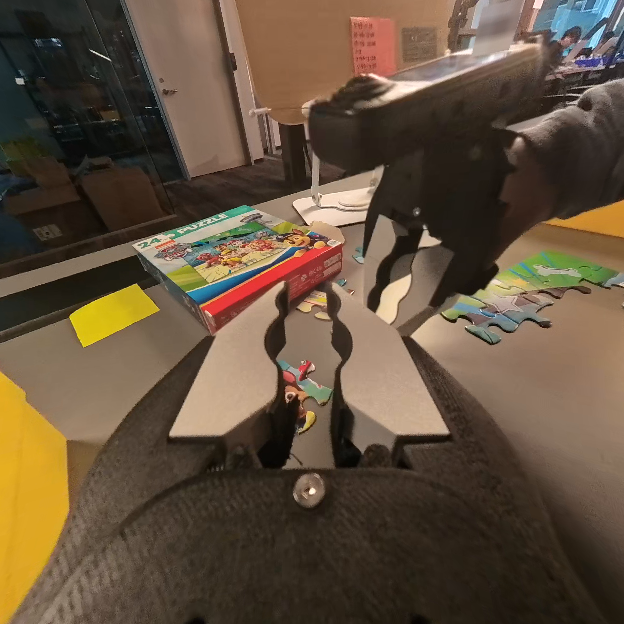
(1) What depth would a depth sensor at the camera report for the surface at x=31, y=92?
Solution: 2.65 m
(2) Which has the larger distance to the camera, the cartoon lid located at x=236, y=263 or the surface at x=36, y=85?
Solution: The surface at x=36, y=85
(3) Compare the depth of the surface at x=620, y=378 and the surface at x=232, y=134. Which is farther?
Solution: The surface at x=232, y=134
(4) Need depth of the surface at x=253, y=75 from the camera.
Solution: 0.34 m
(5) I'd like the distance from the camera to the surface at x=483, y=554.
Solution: 0.04 m
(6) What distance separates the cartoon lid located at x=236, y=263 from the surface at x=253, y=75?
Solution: 0.25 m
